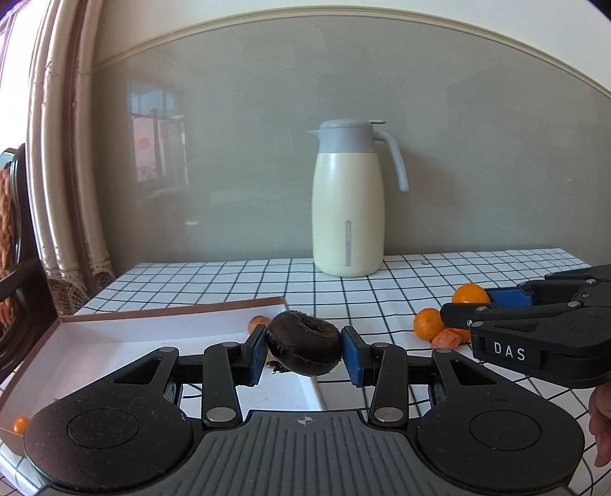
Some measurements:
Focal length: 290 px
Is pixel 124,80 nearer to the camera than pixel 531,342, or the other way round? pixel 531,342
What depth does the camera see pixel 107,331 at? 0.311 m
In this photo, does pixel 456,462 lie less than 0.02 m from the point the shot was taken from? nope
How much distance separates the camera from pixel 63,240? 0.482 m
Please report the distance between the lens and pixel 443,160. 0.549 m
Is pixel 175,139 in excess of 1 m from the lens? nope
Based on this photo, what's the distance between pixel 63,240 and pixel 531,342? 0.769 m
